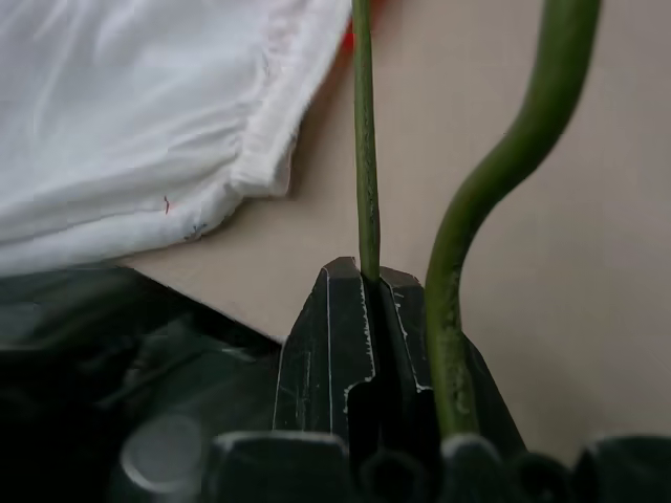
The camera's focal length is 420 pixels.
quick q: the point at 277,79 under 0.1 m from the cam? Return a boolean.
false
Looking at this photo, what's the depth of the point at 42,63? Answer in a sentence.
Measured from the camera, the point at 42,63 is 31.6 cm away.
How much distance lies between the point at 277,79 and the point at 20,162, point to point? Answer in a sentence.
In the real scene, the point at 277,79 and the point at 20,162 are separated by 21.0 cm, point to point.
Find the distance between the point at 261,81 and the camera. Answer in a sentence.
Looking through the camera, the point at 261,81 is about 22.1 cm away.
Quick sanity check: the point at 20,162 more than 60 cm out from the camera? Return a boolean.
false
